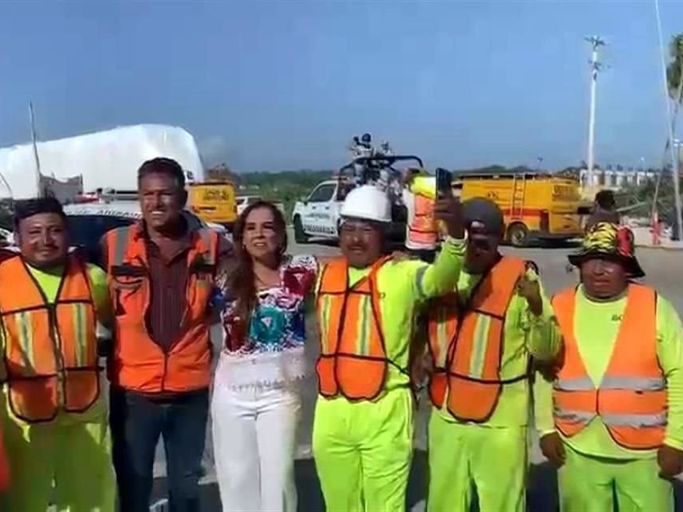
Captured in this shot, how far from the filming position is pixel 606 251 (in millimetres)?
4711

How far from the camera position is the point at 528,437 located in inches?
196

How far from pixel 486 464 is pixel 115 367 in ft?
5.42

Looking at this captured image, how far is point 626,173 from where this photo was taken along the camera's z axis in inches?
2484

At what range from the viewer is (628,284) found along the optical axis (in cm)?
479

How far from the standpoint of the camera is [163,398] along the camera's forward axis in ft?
16.3

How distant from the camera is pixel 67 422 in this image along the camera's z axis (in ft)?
15.5

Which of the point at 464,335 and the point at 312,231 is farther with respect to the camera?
the point at 312,231

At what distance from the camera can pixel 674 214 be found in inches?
1475

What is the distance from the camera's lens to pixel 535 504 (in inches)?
259

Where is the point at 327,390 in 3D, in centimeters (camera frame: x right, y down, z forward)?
(-6, 57, 480)

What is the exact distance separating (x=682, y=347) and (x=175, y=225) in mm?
2198

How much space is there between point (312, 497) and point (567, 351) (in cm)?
244

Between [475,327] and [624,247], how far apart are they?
0.71 metres

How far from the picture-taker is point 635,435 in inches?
184

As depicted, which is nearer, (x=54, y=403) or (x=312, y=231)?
(x=54, y=403)

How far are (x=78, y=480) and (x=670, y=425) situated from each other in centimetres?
244

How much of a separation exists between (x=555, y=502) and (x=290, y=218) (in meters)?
24.9

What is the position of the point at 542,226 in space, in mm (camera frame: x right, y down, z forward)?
(5497, -800, 31437)

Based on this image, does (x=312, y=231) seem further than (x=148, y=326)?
Yes

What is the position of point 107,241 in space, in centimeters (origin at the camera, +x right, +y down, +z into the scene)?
(-104, -7, 508)
